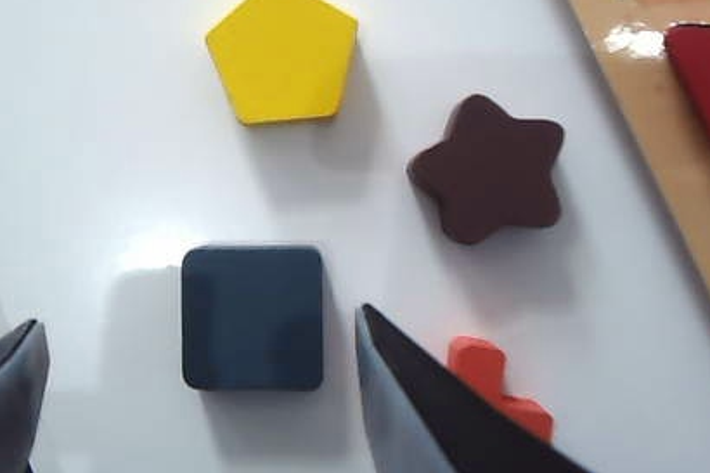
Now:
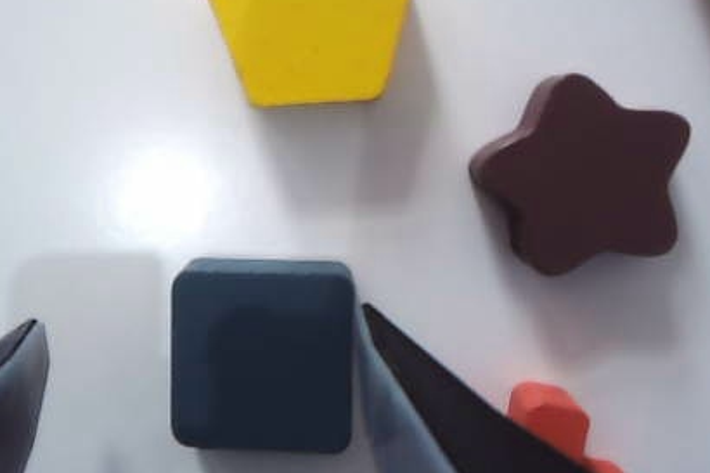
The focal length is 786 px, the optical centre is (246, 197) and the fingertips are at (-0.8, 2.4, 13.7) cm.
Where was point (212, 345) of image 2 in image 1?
[214, 309]
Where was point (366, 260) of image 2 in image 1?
[332, 242]
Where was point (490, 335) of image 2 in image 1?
[429, 298]
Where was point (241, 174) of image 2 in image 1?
[232, 176]
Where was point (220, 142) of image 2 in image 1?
[216, 154]
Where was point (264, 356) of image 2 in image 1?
[255, 313]
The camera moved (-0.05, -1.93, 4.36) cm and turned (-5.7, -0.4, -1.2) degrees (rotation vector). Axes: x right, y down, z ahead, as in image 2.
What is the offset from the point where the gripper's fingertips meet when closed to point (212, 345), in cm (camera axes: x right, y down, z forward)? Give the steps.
In image 1: (214, 309)
Lens distortion: small
Without the rotation = (214, 309) rotated by (5.7, 0.4, 1.2) degrees = (218, 229)
Parallax in y = 229 - 345 = -116 px
Pixels from centre = 229 - 197 = 32 px
Depth = (focal length * move down - pixels from centre * move ahead) / parallax = (786 * (-1.93) - 32 * 4.36) / (-116) = (-1516.98 - 139.52) / (-116) = -1656.5 / (-116) = 14.3 cm
Right of the camera = (x - centre x) * depth / focal length = (212 - 246) * 14.3 / 786 = -0.6 cm
Down from the camera = (y - centre y) * depth / focal length = (345 - 197) * 14.3 / 786 = 2.7 cm
Offset = (right, down, depth) - fingertips = (-0.6, 2.7, 14.3) - (-0.8, 2.4, 13.7) = (0.2, 0.3, 0.6) cm
Would closing now pinch that exact spot? yes
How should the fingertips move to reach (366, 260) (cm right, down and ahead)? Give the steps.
In image 1: (332, 242)
Lens distortion: small
Without the rotation = (332, 242) rotated by (5.7, 0.4, 1.2) degrees = (337, 166)
Parallax in y = 166 - 260 = -94 px
Pixels from centre = 166 - 197 = -31 px
Depth = (focal length * move down - pixels from centre * move ahead) / parallax = (786 * (-1.93) - (-31) * 4.36) / (-94) = (-1516.98 - (-135.16)) / (-94) = -1381.82 / (-94) = 14.7 cm
Right of the camera = (x - centre x) * depth / focal length = (366 - 246) * 14.7 / 786 = 2.2 cm
Down from the camera = (y - centre y) * depth / focal length = (260 - 197) * 14.7 / 786 = 1.2 cm
Offset = (right, down, depth) - fingertips = (2.2, 1.2, 14.7) - (-0.8, 2.4, 13.7) = (3.0, -1.2, 1.0) cm
Would closing now pinch that exact spot? maybe
